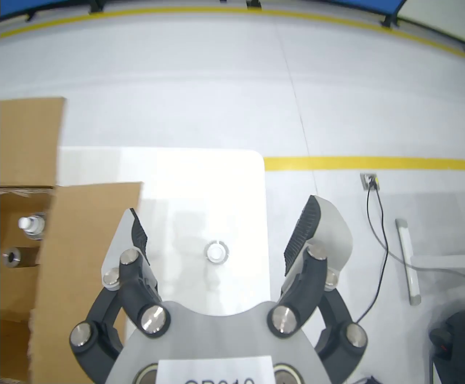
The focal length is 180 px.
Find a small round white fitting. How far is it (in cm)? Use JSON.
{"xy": [216, 251], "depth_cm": 34.5}
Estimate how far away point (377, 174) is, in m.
1.089
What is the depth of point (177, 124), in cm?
113.9
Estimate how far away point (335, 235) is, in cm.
8.1
